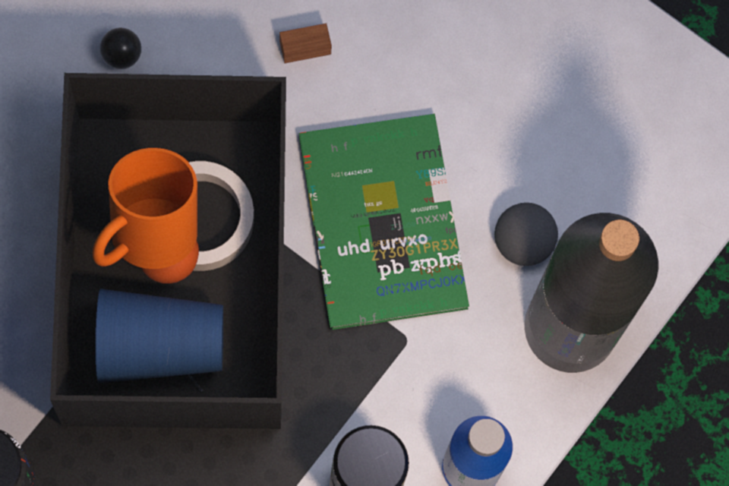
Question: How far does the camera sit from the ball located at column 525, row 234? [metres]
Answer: That's 2.09 m.

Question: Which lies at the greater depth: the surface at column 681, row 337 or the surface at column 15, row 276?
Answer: The surface at column 681, row 337 is deeper.

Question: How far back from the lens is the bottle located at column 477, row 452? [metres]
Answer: The depth is 1.94 m.

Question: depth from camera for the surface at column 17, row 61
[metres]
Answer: The camera is 2.17 m from the surface at column 17, row 61.

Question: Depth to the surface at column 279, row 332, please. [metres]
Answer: About 1.99 m.

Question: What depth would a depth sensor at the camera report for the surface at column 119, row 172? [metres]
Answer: Around 2.00 m.

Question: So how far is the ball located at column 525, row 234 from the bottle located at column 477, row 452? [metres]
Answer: Close to 0.24 m.

